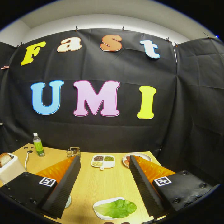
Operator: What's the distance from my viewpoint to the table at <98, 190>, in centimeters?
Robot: 33.3 centimeters
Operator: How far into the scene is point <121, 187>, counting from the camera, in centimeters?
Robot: 36.3 centimeters
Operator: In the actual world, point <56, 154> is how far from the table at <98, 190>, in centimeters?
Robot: 46.0 centimeters
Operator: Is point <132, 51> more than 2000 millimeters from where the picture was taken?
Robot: no
